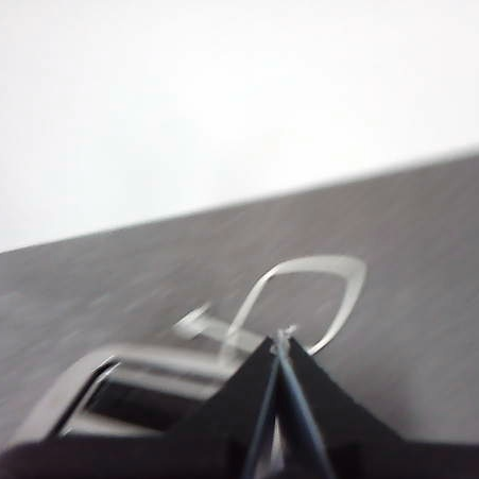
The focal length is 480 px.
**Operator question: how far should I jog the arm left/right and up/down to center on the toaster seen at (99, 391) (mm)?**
162 millimetres left, 189 millimetres down

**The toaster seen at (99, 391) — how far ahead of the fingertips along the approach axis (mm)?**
229 millimetres

